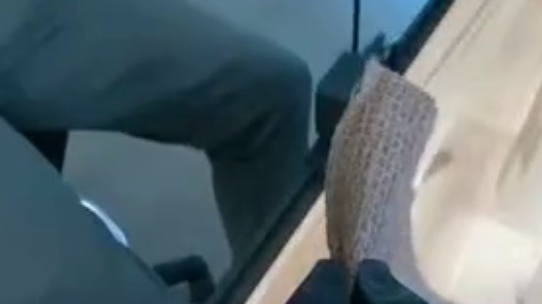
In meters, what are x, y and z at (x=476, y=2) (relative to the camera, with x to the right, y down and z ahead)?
(0.179, -0.129, 0.548)

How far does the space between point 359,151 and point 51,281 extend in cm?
46.1

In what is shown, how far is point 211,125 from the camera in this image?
0.71 m

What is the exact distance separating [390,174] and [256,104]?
1.908ft

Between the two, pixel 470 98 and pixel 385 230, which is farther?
pixel 470 98

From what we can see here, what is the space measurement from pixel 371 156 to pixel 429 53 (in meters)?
0.40

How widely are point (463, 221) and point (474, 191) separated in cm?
2.6

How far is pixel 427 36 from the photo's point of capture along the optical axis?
52.1cm

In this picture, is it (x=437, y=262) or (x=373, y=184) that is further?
(x=437, y=262)

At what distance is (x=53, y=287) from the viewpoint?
0.53 m

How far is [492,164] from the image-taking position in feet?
1.39

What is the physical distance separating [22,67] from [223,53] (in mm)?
201

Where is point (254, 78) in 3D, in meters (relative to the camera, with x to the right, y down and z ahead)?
(-0.017, -0.079, 0.697)

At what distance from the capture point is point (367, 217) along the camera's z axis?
0.12m

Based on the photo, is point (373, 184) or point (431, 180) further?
point (431, 180)

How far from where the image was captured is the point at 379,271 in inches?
3.91

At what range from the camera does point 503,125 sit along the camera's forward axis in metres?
0.45

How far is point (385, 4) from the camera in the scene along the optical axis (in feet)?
5.85

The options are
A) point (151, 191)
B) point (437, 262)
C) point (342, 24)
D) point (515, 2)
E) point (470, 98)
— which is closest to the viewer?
point (437, 262)

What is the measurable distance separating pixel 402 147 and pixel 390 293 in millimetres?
47

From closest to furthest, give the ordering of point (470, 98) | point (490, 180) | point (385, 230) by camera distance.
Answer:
1. point (385, 230)
2. point (490, 180)
3. point (470, 98)

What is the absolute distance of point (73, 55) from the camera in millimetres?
624

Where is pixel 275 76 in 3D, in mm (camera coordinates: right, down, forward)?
(6, -83, 709)
